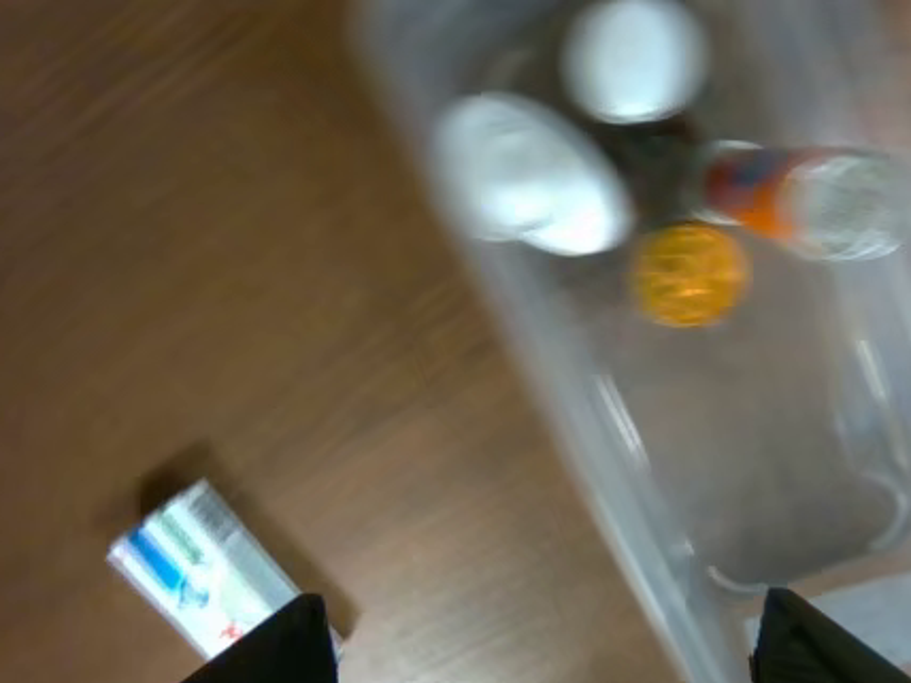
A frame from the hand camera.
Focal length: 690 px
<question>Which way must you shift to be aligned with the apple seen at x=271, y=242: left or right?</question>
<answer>not in this picture</answer>
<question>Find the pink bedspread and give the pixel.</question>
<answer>no pink bedspread visible</answer>
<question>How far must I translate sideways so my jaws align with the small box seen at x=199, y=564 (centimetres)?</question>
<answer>left 17.6 centimetres</answer>
